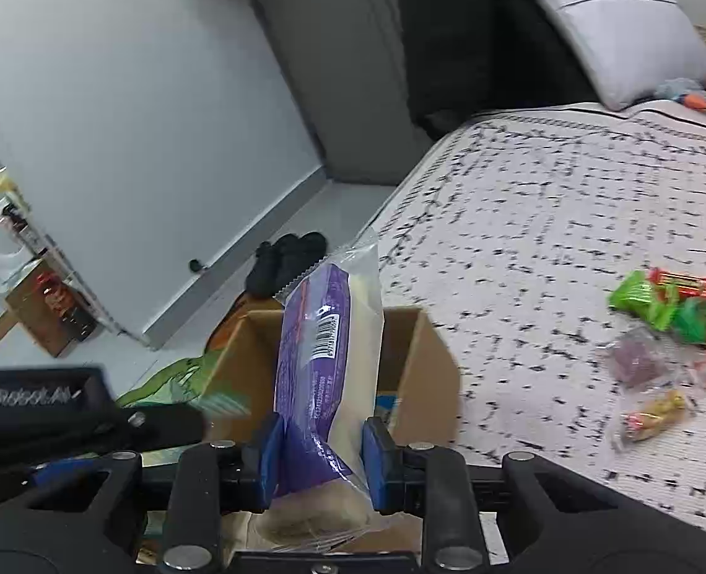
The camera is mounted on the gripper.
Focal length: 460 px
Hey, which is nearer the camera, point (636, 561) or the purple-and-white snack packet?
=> point (636, 561)
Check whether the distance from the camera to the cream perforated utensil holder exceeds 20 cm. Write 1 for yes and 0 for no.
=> Not found.
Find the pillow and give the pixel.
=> (615, 22)
